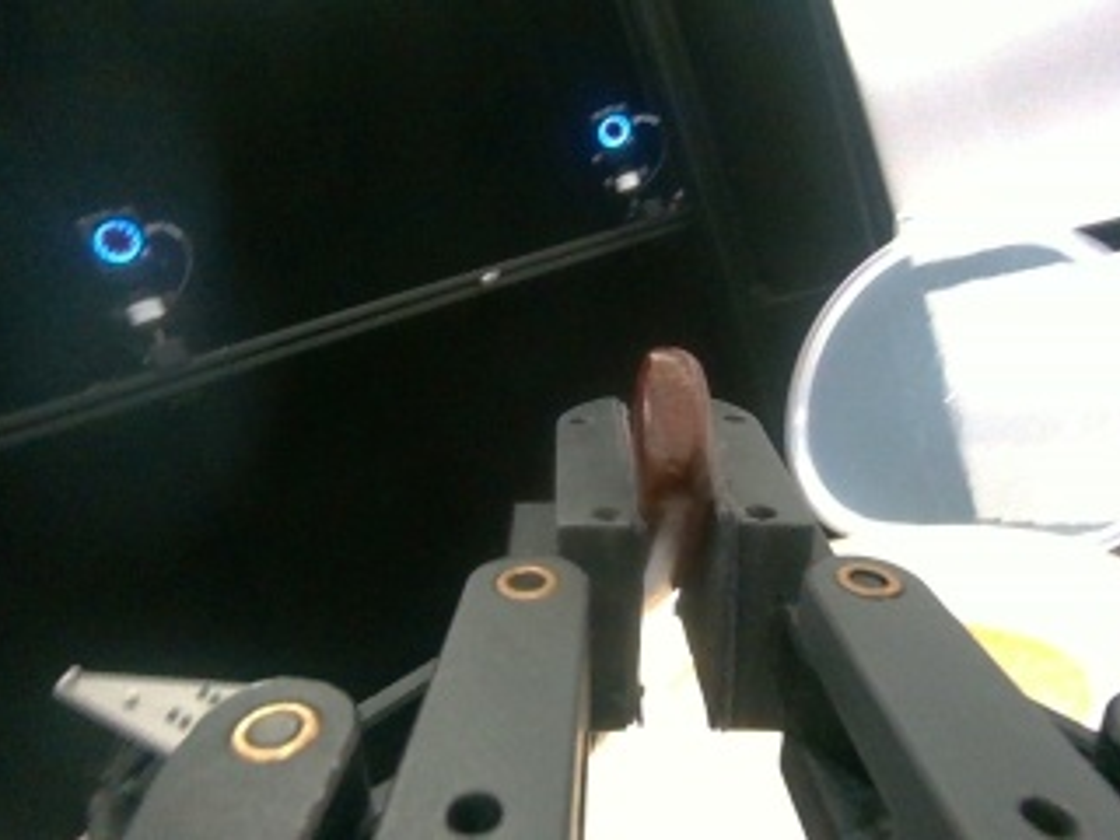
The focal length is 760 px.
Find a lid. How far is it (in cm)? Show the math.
Pixel: (985, 414)
Edges: (992, 243), (992, 523)
Size in the image = 523 − 243 = 280 px
Real size ≈ 10.6 cm
Distance = focal length × real size ÷ size in the image = 760 × 10.6 ÷ 280 = 28.8 cm
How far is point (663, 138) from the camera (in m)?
1.537
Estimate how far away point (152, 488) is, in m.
1.085
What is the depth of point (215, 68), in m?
1.108
